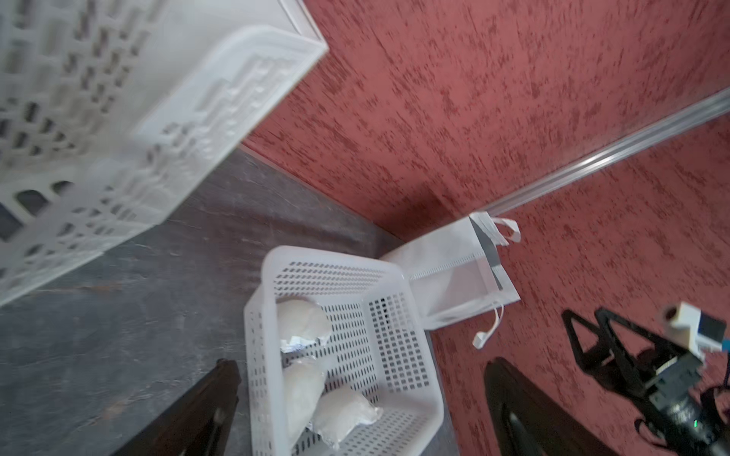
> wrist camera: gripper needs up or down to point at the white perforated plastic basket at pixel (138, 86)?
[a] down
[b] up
[b]
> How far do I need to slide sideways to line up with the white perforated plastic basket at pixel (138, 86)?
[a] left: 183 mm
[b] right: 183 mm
[a]
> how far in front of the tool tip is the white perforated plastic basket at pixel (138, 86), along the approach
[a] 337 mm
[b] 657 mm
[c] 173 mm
[c]
